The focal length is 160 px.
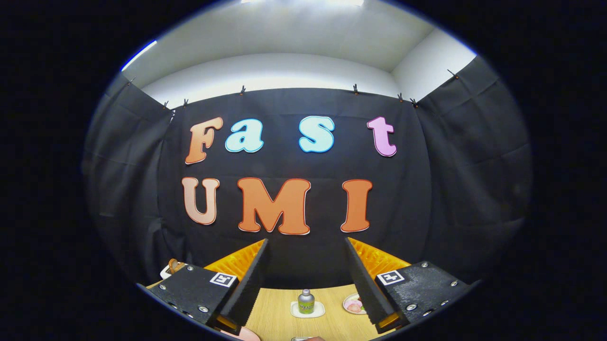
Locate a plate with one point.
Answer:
(353, 304)

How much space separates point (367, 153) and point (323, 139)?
0.242 metres

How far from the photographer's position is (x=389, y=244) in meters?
0.693

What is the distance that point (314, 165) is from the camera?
2.412 ft

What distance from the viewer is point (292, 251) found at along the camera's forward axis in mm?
677

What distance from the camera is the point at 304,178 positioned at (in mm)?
725

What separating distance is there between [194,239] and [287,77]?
1997 millimetres

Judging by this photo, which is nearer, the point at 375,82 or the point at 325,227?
the point at 325,227

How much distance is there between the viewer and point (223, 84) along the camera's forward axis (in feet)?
4.402

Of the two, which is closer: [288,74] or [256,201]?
[256,201]

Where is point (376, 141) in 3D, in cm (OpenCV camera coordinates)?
(37.1, -21.9, 76.8)

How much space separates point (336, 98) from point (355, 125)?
0.778 ft

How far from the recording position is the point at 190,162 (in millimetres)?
727

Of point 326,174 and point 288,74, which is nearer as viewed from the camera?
point 326,174

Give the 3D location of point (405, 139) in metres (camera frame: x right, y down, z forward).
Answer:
(0.594, -0.260, 0.793)

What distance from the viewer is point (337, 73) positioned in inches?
61.77

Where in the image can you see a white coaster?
[318, 311]

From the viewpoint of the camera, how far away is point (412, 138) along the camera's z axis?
799 mm

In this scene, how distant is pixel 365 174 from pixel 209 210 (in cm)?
84.3
